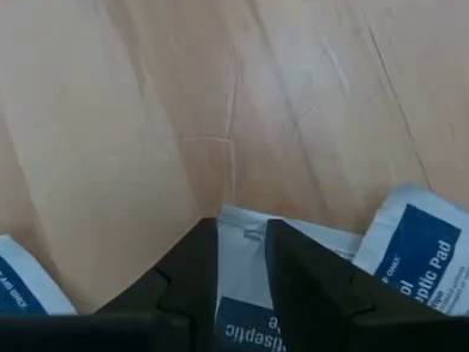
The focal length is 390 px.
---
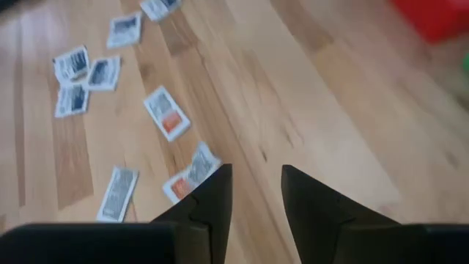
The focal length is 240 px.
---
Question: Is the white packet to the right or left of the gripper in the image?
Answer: left

